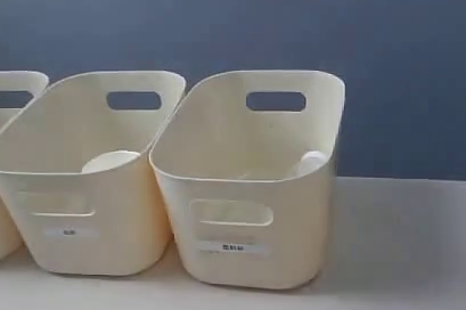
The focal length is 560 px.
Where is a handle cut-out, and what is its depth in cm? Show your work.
Pixel: (123, 100)
Opposite edges: (107, 100), (161, 100)
Apparent size = 161 − 107 = 54 px
True size ≈ 7.5 cm
Distance from the camera = focal length × true size / apparent size = 560 × 7.5 / 54 = 77.8 cm
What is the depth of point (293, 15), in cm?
90.3
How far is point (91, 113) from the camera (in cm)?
74.8
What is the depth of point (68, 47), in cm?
105.5
